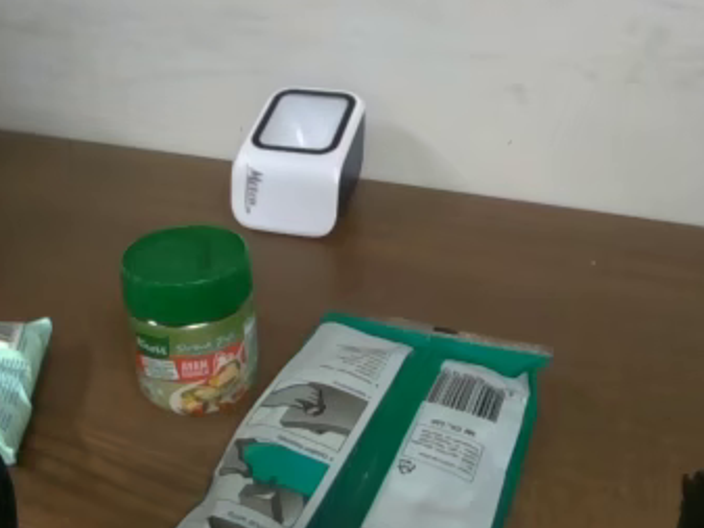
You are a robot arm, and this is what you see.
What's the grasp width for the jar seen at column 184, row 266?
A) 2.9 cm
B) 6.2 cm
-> B
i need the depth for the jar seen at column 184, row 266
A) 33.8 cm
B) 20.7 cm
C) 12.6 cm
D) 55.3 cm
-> A
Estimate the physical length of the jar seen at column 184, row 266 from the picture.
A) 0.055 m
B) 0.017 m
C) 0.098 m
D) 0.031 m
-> C
